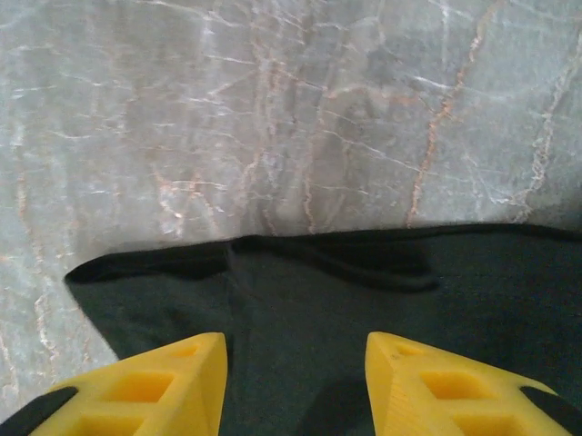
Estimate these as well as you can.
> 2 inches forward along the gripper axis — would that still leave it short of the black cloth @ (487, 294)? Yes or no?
no
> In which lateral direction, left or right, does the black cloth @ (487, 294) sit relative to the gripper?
That's right.
